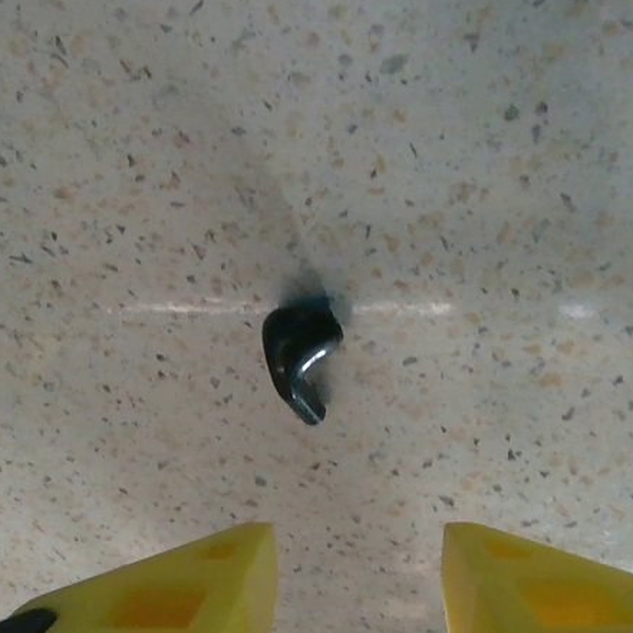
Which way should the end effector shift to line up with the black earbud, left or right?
left
